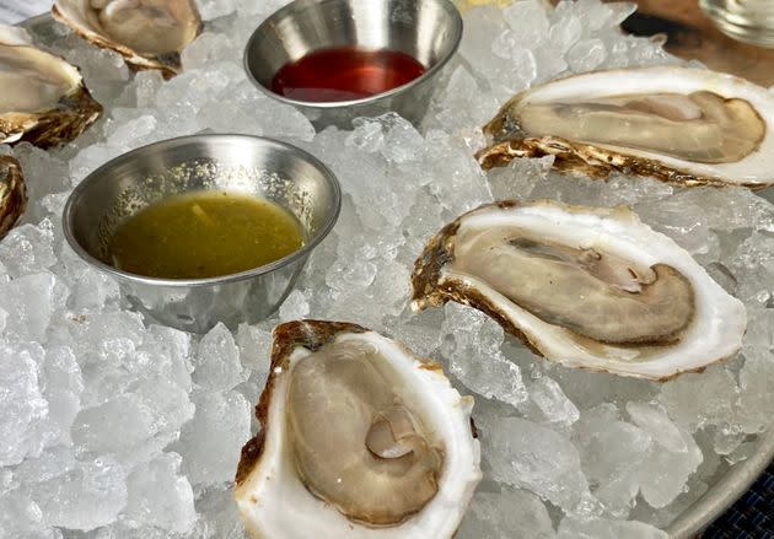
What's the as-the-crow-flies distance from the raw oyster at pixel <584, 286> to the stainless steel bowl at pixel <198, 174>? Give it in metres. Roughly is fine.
0.10 metres
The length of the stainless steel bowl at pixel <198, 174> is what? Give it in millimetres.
67 millimetres
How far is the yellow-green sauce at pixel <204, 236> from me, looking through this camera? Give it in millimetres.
323 millimetres
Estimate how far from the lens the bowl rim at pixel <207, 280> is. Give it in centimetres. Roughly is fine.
30 centimetres
